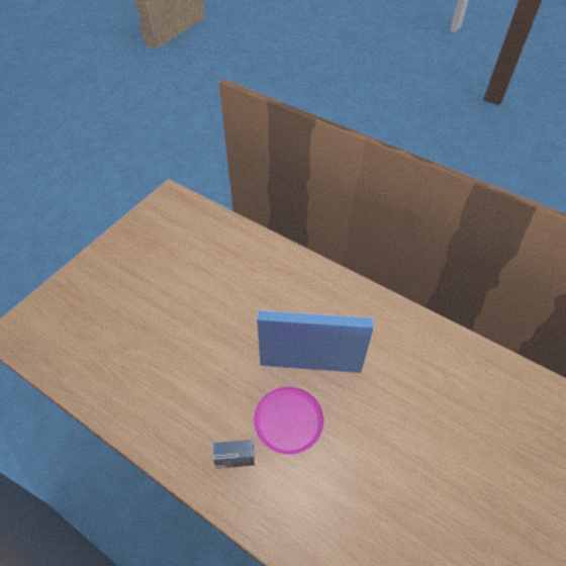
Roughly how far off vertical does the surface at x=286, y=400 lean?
90°
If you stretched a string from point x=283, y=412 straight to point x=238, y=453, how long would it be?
12.8 cm
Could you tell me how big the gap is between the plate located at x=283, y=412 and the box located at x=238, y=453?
1.5 cm
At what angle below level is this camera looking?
53°
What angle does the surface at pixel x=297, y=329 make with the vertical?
0°
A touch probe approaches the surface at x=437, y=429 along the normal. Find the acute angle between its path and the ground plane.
90°
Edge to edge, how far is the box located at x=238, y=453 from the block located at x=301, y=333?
16.6 cm
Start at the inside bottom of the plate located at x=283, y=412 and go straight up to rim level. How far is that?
1.0 cm
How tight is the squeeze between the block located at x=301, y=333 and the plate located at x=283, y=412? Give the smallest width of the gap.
4.5 cm
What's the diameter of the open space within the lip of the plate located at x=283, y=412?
12.9 cm
